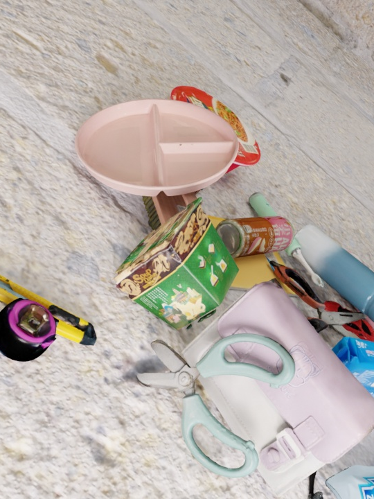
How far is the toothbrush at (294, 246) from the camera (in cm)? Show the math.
Edge pixels: (252, 194), (323, 286)
True span across the line of sight: about 19.1 cm
Span in pixels = sqrt((323 - 252)^2 + (286 - 194)^2) = 116 px
Focal length: about 640 px
Distance = focal length * true span / span in pixels = 640 * 19.1 / 116 = 105.4 cm
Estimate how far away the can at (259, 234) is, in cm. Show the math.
Edge pixels: (221, 238), (292, 229)
True span across the line of sight: about 11.0 cm
Span in pixels = sqrt((292 - 221)^2 + (238 - 229)^2) = 72 px
Distance = focal length * true span / span in pixels = 640 * 11.0 / 72 = 97.8 cm
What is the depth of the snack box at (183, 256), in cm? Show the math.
Edge pixels: (117, 287), (210, 220)
True span across the line of sight: about 14.0 cm
Span in pixels = sqrt((210 - 117)^2 + (287 - 220)^2) = 115 px
Distance = focal length * true span / span in pixels = 640 * 14.0 / 115 = 77.9 cm
